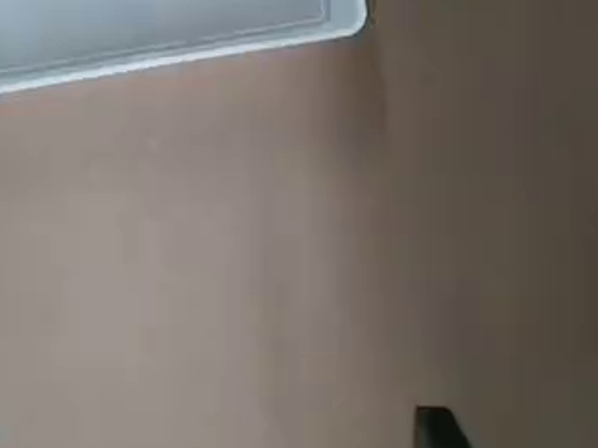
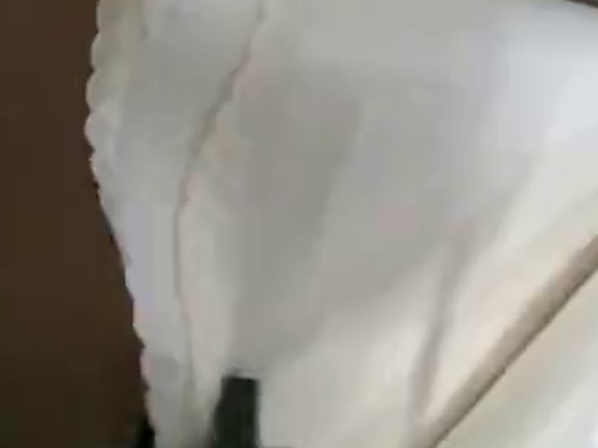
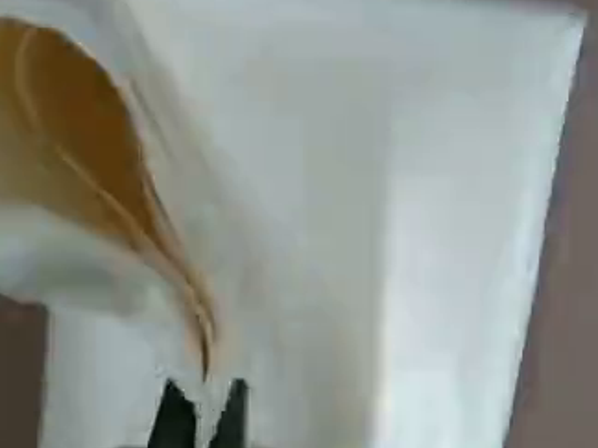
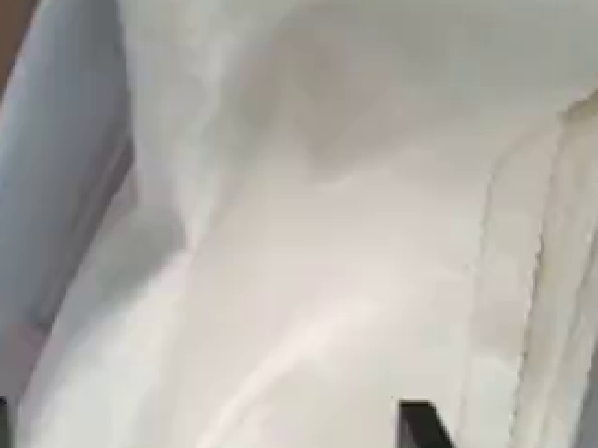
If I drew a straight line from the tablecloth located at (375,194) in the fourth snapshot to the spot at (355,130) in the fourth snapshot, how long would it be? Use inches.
Roughly 0.8 inches
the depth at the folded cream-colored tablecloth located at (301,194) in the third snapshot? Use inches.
Roughly 10.2 inches
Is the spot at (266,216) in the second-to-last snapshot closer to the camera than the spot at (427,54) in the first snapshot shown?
Yes
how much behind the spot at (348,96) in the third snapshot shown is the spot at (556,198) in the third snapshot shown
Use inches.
Roughly 2.5 inches
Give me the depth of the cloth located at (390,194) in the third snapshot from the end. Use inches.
Roughly 6.2 inches
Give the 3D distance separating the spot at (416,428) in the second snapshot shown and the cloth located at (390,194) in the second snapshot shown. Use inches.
Roughly 2.4 inches
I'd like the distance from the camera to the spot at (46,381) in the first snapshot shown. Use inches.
Roughly 24.1 inches
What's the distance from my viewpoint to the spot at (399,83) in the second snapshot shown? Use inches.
Roughly 5.9 inches
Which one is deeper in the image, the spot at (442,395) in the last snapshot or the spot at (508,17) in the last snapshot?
The spot at (442,395) in the last snapshot
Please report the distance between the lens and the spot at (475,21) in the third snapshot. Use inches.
Roughly 10.5 inches
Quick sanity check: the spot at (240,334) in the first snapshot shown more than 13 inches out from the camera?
Yes
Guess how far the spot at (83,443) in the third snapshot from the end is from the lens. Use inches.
Roughly 6.0 inches
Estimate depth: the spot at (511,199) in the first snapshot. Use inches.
Roughly 24.0 inches
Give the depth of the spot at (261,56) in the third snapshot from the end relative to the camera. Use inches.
Roughly 5.4 inches
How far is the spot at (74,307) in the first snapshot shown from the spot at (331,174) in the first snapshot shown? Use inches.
Roughly 9.6 inches
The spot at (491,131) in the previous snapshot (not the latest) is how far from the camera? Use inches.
Roughly 10.7 inches
